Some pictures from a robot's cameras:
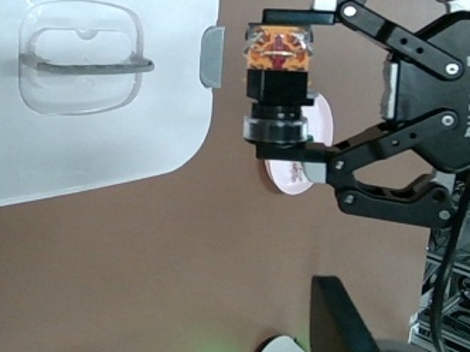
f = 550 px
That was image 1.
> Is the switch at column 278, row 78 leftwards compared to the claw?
no
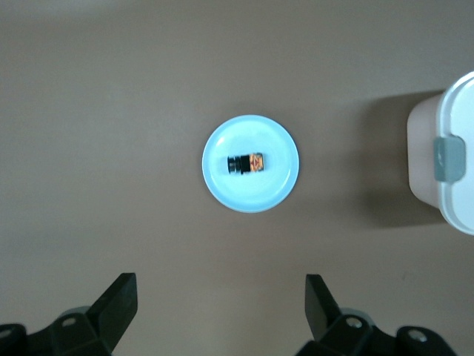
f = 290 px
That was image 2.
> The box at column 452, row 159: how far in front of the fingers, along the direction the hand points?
0.244 meters
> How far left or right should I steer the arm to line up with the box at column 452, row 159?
0.310 meters right
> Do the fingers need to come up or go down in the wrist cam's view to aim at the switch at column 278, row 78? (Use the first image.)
up
